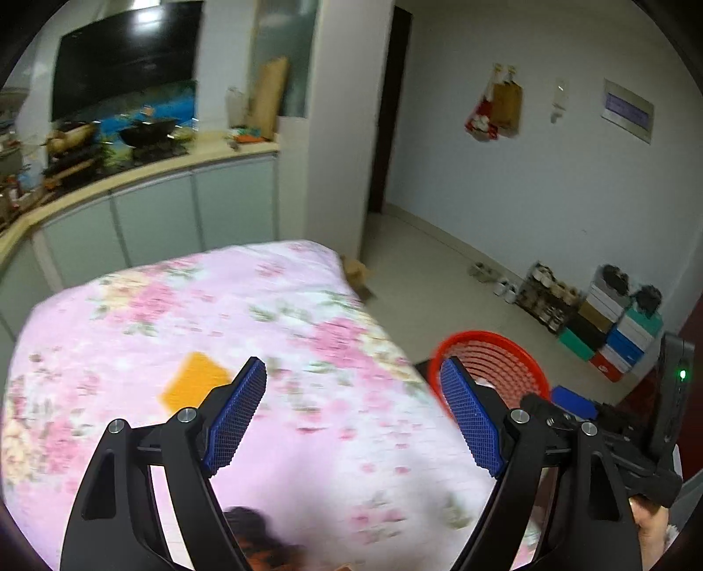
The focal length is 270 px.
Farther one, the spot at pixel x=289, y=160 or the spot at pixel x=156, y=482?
The spot at pixel x=289, y=160.
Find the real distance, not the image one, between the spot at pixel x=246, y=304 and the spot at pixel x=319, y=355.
13.9 centimeters.
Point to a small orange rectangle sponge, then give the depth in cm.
x=193, y=380, 24.6 centimeters
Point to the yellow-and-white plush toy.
I can't tell, because I don't see any yellow-and-white plush toy.
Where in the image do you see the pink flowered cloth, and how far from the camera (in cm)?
x=273, y=333, 33.8 centimeters
